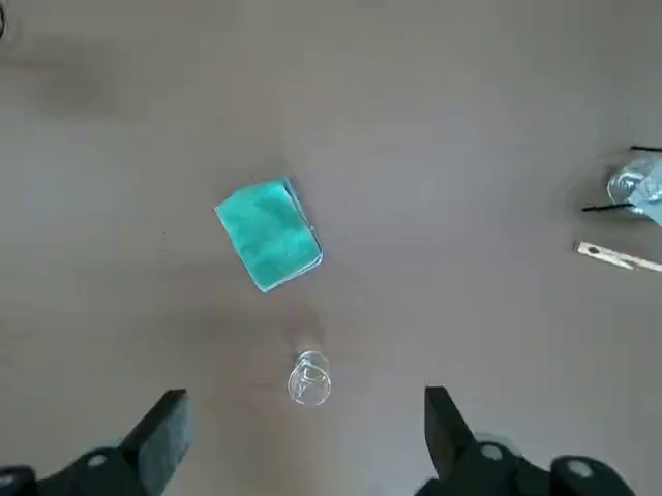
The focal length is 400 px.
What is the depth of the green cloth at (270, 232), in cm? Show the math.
True span ≈ 15.0 cm
Opposite edges: (247, 186), (293, 277)
Span in pixels = √((293 - 247)² + (277 - 186)²) = 102 px
Depth = focal length · true span / span in pixels = 400 · 15.0 / 102 = 58.8 cm
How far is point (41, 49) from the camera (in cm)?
58.5
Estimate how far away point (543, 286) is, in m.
0.612
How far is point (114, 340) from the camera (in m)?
0.623
